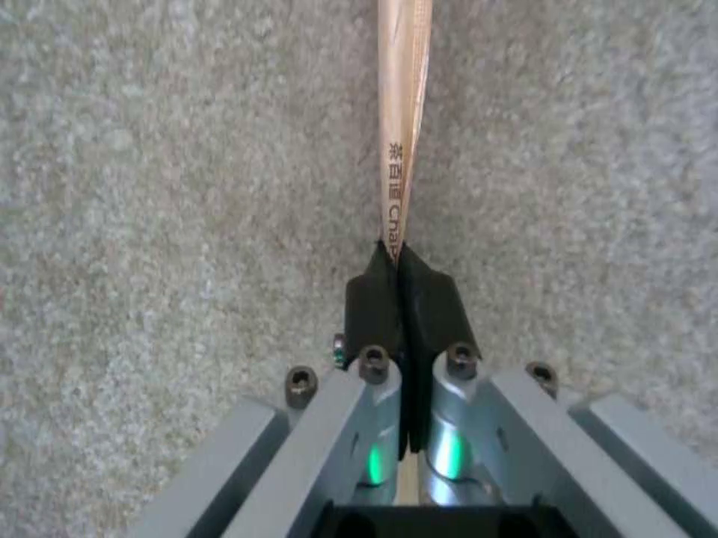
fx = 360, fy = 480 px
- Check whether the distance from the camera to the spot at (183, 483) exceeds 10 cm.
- No.
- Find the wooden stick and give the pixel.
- (403, 111)
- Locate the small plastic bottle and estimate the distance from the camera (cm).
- No small plastic bottle visible.
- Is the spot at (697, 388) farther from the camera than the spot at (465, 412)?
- Yes.
